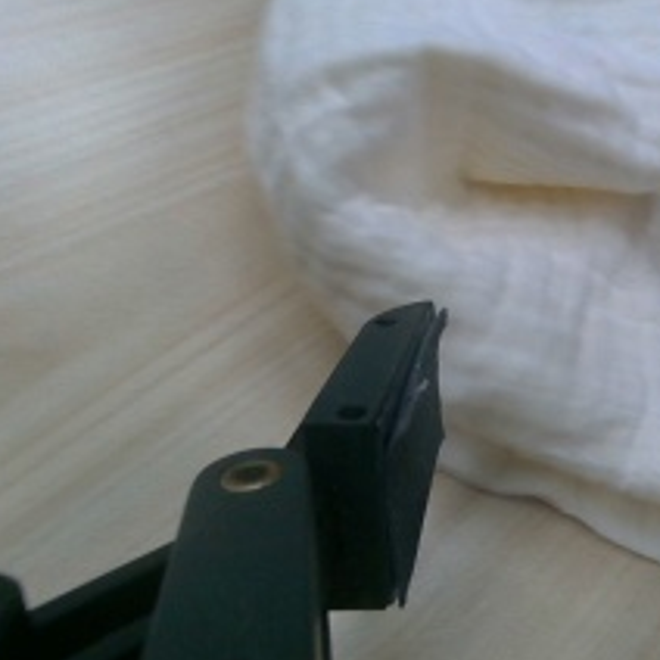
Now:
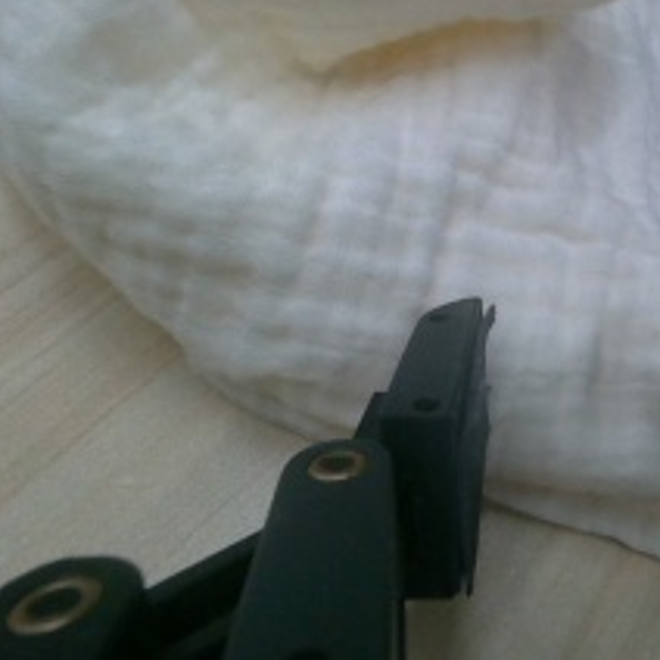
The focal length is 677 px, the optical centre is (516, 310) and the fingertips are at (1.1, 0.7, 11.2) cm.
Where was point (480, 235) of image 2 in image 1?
[607, 317]
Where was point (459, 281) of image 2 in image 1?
[594, 343]
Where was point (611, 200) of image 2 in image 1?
out of view
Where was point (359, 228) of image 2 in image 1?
[532, 298]
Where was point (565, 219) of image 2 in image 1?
out of view
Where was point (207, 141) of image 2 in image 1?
[432, 231]
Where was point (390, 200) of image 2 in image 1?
[550, 283]
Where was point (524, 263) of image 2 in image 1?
[638, 338]
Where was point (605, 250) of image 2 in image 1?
out of view
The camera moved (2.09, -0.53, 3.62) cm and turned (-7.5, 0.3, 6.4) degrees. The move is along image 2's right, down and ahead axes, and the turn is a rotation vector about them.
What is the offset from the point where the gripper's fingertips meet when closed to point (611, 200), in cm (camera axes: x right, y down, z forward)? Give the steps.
In image 1: out of view, so can't triangulate
Depth by eye ~ 11.9 cm
Right of the camera = (x - centre x) * depth / focal length = (611 - 516) * 11.9 / 677 = 1.7 cm
Down from the camera = (y - centre y) * depth / focal length = (200 - 310) * 11.9 / 677 = -1.9 cm
From the fingertips = (right, down, depth) - fingertips = (1.7, -1.9, 11.9) - (1.1, 0.7, 11.2) = (0.6, -2.6, 0.7) cm
Between the fingers? no
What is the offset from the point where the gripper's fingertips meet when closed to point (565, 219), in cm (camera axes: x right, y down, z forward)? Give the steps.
In image 1: out of view, so can't triangulate
Depth by eye ~ 11.4 cm
Right of the camera = (x - centre x) * depth / focal length = (565 - 516) * 11.4 / 677 = 0.8 cm
Down from the camera = (y - centre y) * depth / focal length = (219 - 310) * 11.4 / 677 = -1.5 cm
From the fingertips = (right, down, depth) - fingertips = (0.8, -1.5, 11.4) - (1.1, 0.7, 11.2) = (-0.3, -2.2, 0.2) cm
Between the fingers? no
